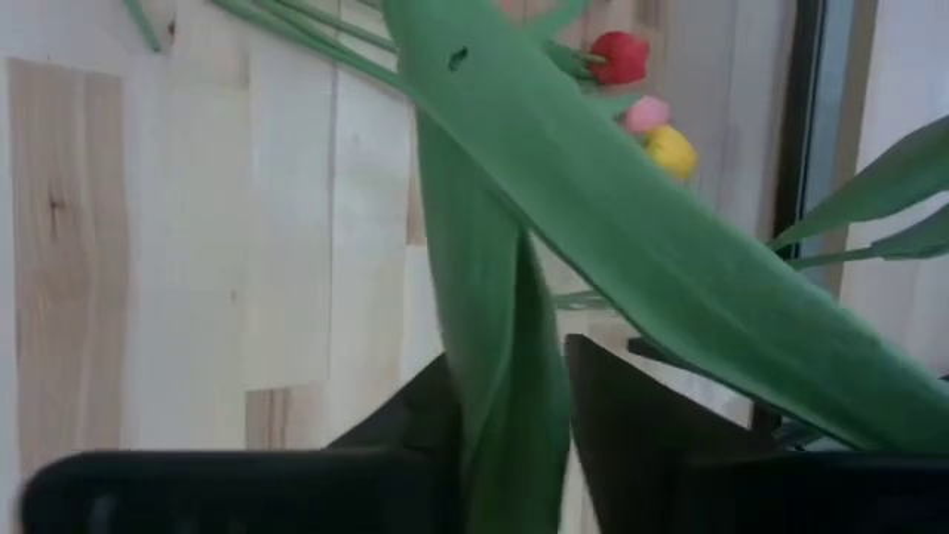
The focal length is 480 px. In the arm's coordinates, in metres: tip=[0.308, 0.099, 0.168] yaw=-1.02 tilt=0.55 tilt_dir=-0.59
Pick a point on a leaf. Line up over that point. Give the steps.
Leaf: at (905, 177)
Spot straight below the gripper: (334, 261)
Error right in the image: about 0.119 m
Error up in the image: about 0.042 m
Image right, in the arm's axes = (cos(yaw), sin(yaw)) = (cos(-1.02), sin(-1.02)) = (0.523, -0.852)
Image up, in the arm's axes = (-sin(yaw), cos(yaw)) = (0.852, 0.523)
Move = error right * image right + error up * image up = 0.119 * (0.523, -0.852) + 0.042 * (0.852, 0.523) = (0.098, -0.079) m
Target = tip + move = (0.308, 0.099) + (0.098, -0.079) = (0.406, 0.020) m
Distance to move = sqrt(0.098^2 + (-0.079)^2) = 0.126 m
Lined up to begin with (within 0.02 m)? 0.126 >= 0.02, so no
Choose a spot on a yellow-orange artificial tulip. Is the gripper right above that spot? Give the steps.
Yellow-orange artificial tulip: at (670, 149)
Spot straight below the gripper: (334, 261)
Error right in the image: about 0.215 m
Error up in the image: about 0.070 m
Image right, in the arm's axes = (cos(yaw), sin(yaw)) = (cos(-1.02), sin(-1.02)) = (0.523, -0.852)
Image up, in the arm's axes = (-sin(yaw), cos(yaw)) = (0.852, 0.523)
Move = error right * image right + error up * image up = 0.215 * (0.523, -0.852) + 0.070 * (0.852, 0.523) = (0.172, -0.147) m
Target = tip + move = (0.308, 0.099) + (0.172, -0.147) = (0.480, -0.048) m
Distance to move = sqrt(0.172^2 + (-0.147)^2) = 0.226 m
Lined up (within 0.02 m)? 0.226 >= 0.02, so no
